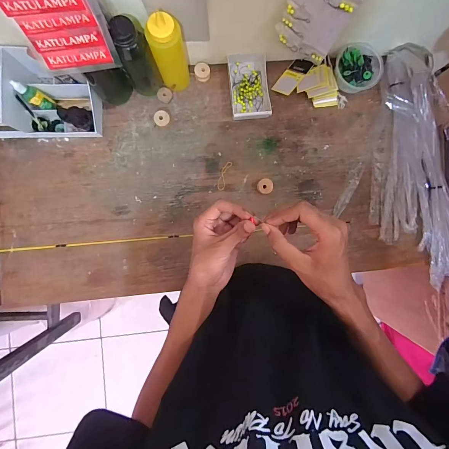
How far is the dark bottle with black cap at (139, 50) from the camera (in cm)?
55.4
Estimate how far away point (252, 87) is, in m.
0.632
